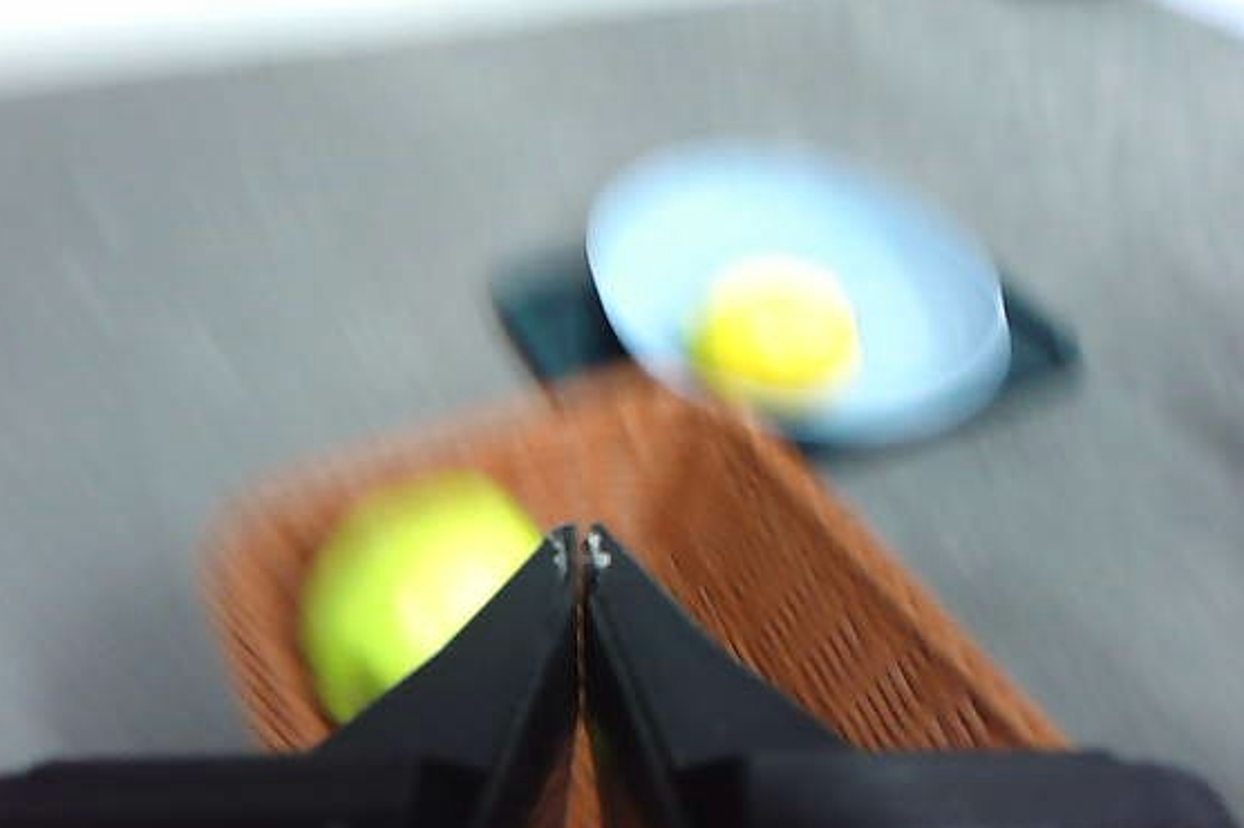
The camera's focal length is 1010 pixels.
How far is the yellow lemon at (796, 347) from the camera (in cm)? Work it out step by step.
Physical size ~ 7.5 cm
Edge pixels: (697, 311), (853, 368)
Size in pixels = sqrt((853 - 697)**2 + (368 - 311)**2) = 166 px
Distance = focal length * physical size / size in pixels = 1010 * 7.5 / 166 = 45.6 cm
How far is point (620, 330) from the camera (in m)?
0.471
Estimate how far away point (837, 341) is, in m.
0.445
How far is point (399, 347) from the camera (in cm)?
47.8
